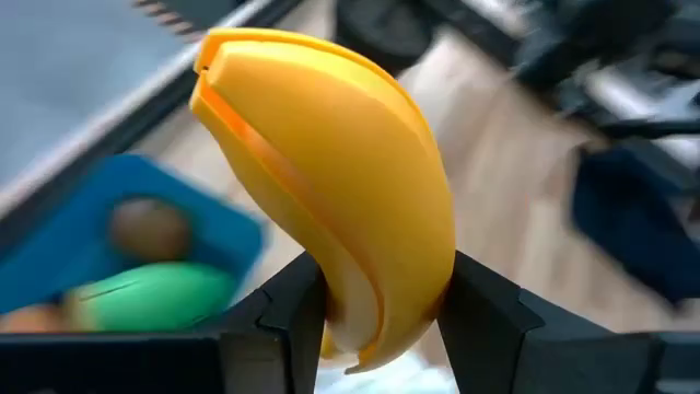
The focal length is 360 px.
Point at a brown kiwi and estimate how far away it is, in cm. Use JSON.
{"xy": [148, 226], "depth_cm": 25.4}
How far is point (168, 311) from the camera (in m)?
0.24
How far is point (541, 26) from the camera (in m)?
0.59
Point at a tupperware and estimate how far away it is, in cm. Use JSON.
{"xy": [100, 234], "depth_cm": 27.4}
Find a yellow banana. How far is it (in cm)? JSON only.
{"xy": [340, 186], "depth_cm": 6.6}
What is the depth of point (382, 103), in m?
0.06
